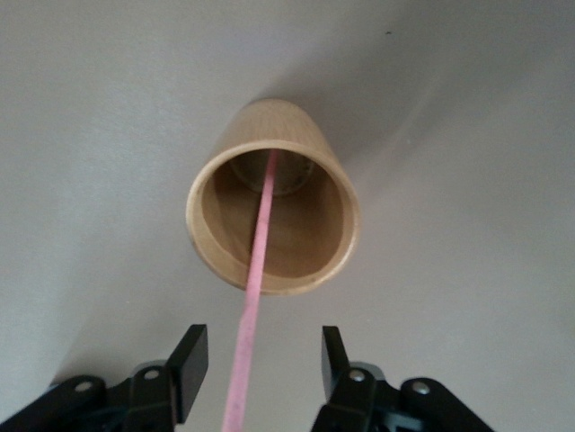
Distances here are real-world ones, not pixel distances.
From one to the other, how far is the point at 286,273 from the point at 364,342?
0.759 ft

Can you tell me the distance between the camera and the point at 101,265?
316 millimetres

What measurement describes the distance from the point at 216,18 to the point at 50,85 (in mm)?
129

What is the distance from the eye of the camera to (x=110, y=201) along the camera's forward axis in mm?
289

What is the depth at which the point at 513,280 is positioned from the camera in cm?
34.8

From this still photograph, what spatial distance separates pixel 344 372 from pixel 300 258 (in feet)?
0.276

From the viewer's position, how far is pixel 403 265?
33.3 centimetres

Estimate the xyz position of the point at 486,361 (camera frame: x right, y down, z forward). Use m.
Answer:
(0.228, 0.166, 0.399)

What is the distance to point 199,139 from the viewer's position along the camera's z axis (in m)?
0.270

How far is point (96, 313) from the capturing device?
1.112 ft

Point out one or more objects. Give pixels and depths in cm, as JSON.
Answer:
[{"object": "chopstick", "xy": [260, 243], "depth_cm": 17.1}, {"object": "brown cup", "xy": [305, 231], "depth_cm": 21.7}]

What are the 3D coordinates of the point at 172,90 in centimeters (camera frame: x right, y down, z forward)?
(-8.5, -9.3, 25.3)

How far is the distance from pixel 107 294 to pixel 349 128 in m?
0.270

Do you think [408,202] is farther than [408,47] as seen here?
Yes

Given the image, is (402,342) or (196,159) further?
(402,342)

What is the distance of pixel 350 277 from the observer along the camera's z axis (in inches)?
13.22

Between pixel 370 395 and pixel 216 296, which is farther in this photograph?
pixel 216 296

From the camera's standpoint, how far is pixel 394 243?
0.321 metres
